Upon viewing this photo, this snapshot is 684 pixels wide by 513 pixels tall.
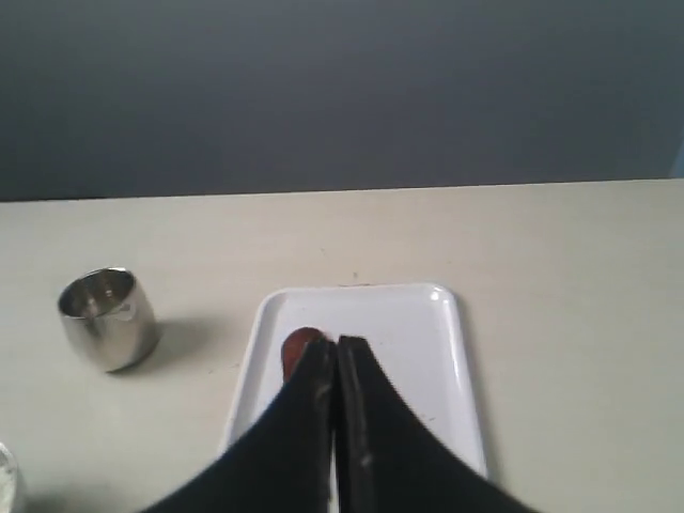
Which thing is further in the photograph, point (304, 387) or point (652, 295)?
point (652, 295)

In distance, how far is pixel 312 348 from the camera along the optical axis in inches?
4.24

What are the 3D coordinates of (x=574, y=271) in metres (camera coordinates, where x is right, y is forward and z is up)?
(0.238, 0.541, -0.038)

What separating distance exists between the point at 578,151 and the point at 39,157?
38.38 inches

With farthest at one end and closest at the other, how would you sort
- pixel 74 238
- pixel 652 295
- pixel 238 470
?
pixel 74 238 > pixel 652 295 > pixel 238 470

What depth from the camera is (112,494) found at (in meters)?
0.40

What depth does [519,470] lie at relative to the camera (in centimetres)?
37.8

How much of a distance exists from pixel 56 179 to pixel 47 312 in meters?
0.53

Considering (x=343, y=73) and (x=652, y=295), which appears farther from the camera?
(x=343, y=73)

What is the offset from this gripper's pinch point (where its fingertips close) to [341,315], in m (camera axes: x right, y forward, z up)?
(0.001, 0.401, -0.048)

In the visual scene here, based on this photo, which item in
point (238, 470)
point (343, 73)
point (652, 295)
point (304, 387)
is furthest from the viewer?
point (343, 73)

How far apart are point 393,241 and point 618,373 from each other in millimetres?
266

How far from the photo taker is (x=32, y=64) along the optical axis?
89.0 cm

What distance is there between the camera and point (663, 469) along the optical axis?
0.37m

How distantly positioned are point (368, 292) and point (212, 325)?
0.16 m

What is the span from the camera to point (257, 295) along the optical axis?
0.56m

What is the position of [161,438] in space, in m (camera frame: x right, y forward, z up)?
(-0.146, 0.433, -0.166)

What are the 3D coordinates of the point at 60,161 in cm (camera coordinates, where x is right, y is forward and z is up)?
(-52.6, 99.7, 13.7)

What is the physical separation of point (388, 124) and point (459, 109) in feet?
0.39

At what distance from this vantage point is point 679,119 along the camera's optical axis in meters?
0.86

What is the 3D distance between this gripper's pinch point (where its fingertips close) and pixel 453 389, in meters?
0.34

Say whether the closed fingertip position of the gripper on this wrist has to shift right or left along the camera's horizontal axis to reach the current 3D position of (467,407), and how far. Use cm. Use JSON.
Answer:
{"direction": "right", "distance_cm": 10.0}

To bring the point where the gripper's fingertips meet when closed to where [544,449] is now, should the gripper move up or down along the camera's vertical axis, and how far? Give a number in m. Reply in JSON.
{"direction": "down", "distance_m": 0.125}

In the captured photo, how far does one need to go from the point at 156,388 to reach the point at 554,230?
0.45 meters

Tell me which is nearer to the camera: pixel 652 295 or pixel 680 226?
pixel 652 295

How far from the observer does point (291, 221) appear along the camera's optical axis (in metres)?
0.67

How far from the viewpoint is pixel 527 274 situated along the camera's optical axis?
54.5cm
